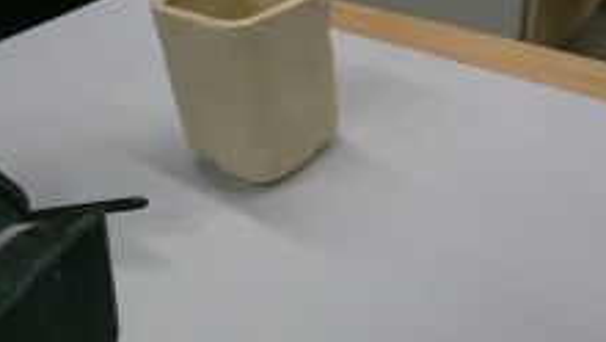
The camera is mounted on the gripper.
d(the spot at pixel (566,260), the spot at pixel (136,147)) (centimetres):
28.7
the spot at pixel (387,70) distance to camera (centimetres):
47.0
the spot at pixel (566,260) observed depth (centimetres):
29.4
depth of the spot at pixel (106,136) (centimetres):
43.9
